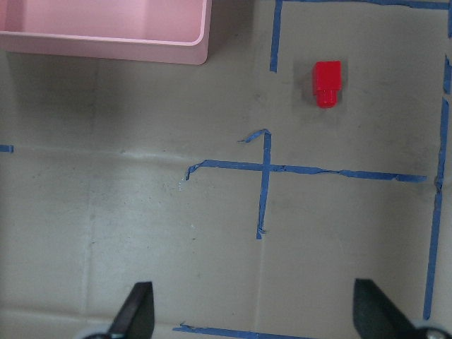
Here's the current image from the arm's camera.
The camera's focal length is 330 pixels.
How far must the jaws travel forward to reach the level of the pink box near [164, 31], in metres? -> Along the gripper's pointing direction, the pink box near [164, 31] lies ahead of the fingertips by 0.331 m.
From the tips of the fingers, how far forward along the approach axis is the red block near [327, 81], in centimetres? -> Along the tool axis, the red block near [327, 81] sits beyond the tool tip by 28.3 cm.
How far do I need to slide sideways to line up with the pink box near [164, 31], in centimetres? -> Lining my fingers up with the pink box near [164, 31] takes a sideways move of 10.3 cm left.
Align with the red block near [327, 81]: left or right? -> To bring the tool in line with the red block near [327, 81], nudge it right.
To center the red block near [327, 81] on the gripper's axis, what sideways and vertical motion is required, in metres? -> To center the red block near [327, 81] on the tool axis, the gripper moves 0.117 m right and 0.141 m up.
